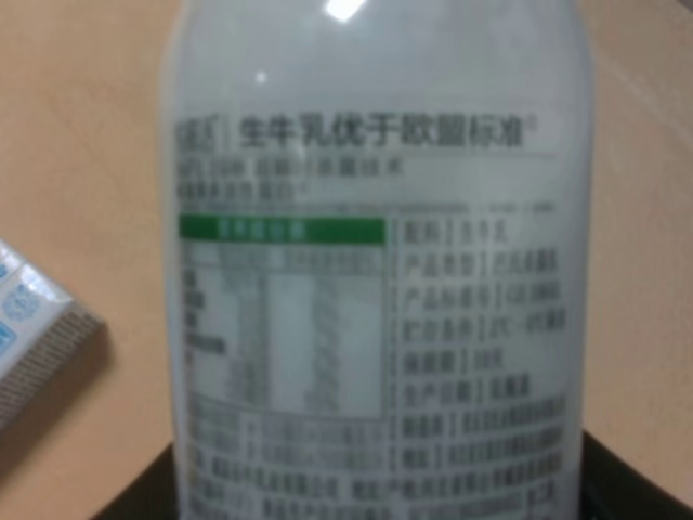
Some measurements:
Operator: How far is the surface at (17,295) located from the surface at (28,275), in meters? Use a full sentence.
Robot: Taking depth into account, the surface at (17,295) and the surface at (28,275) are 0.011 meters apart.
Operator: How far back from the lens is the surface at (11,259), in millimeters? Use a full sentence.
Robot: In this image, the depth of the surface at (11,259) is roughly 300 millimeters.
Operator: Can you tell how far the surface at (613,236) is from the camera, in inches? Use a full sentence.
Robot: Measured from the camera, the surface at (613,236) is 15.2 inches away.
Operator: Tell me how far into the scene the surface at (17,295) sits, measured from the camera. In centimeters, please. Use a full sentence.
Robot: Measured from the camera, the surface at (17,295) is 29.0 centimeters away.
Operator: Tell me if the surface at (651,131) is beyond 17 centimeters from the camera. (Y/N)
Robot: Y
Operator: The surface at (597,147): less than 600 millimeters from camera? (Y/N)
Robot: Y
